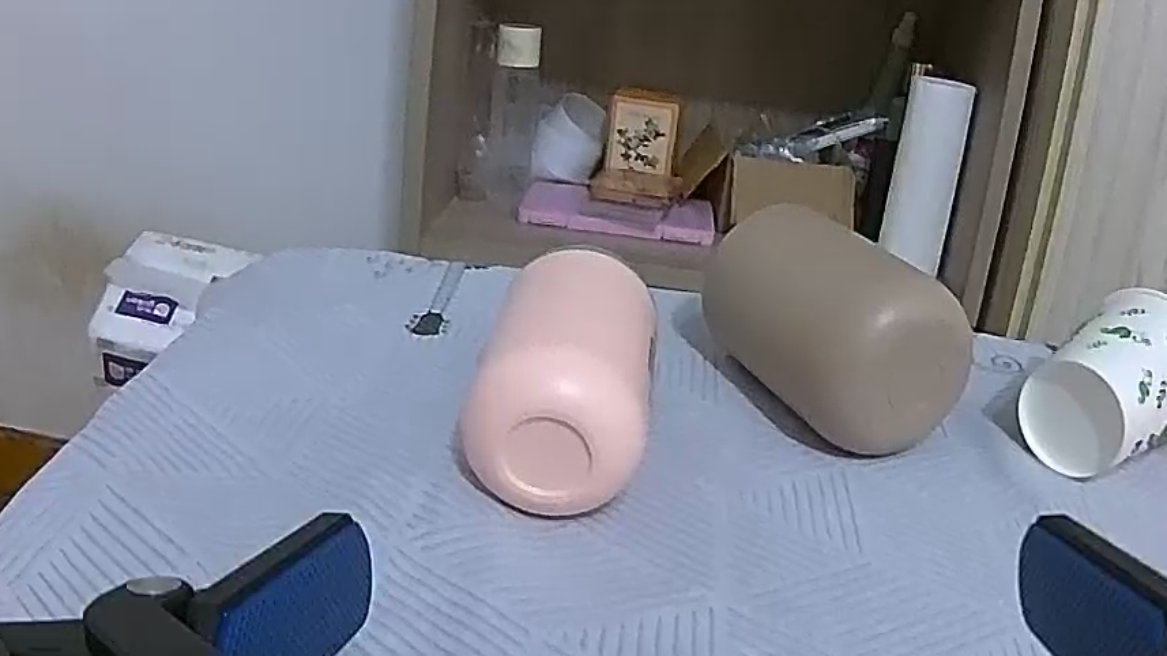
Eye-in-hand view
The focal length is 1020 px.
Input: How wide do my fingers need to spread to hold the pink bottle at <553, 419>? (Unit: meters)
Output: 0.055 meters
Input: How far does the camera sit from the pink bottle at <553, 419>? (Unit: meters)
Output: 0.312 meters
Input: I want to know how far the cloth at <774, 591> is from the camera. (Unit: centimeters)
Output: 31.1 centimeters
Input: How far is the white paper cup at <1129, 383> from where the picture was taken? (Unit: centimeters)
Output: 39.0 centimeters
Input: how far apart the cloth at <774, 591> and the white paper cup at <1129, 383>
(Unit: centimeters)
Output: 18.3 centimeters
